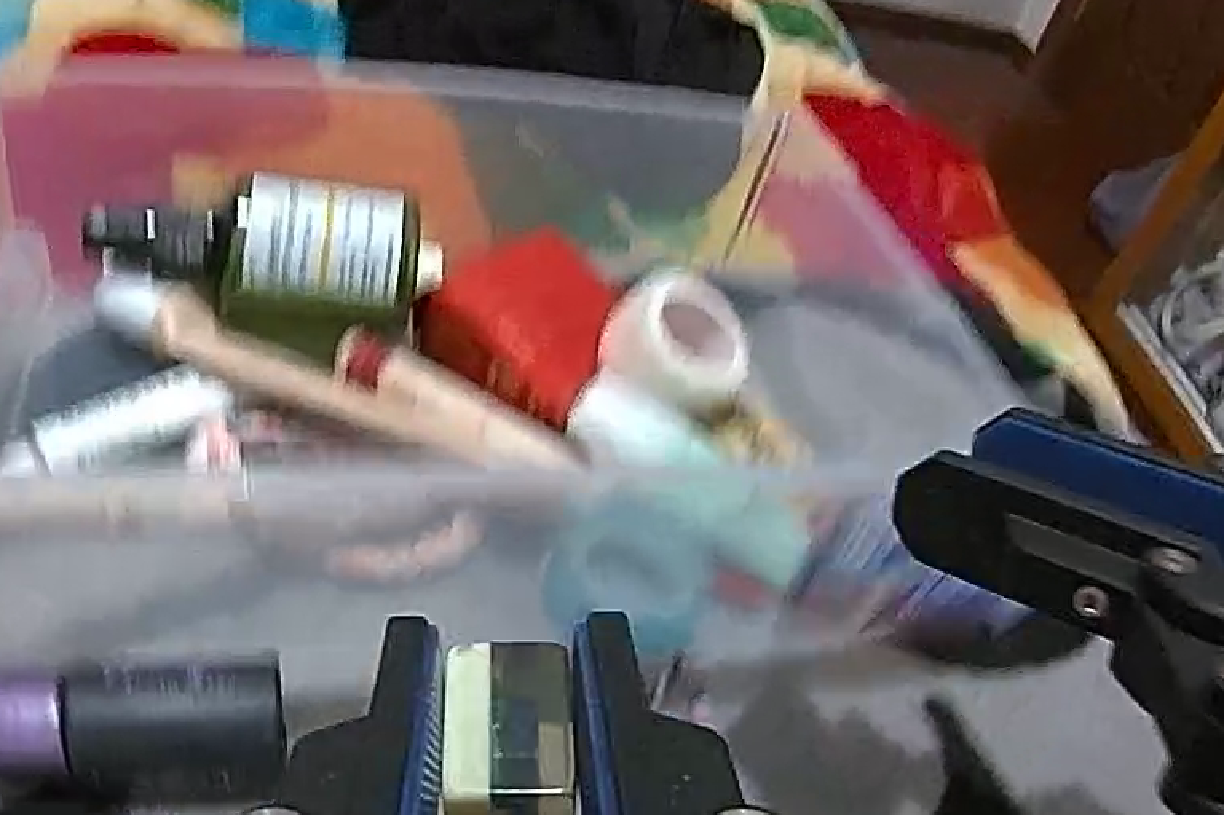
<question>i need the depth for the green bottle
a) 11.6 centimetres
b) 25.1 centimetres</question>
<answer>b) 25.1 centimetres</answer>
<question>How wide is the white tape roll where the fingers would close on it?
a) 4.1 centimetres
b) 7.9 centimetres
c) 2.1 centimetres
d) 1.1 centimetres</question>
<answer>a) 4.1 centimetres</answer>
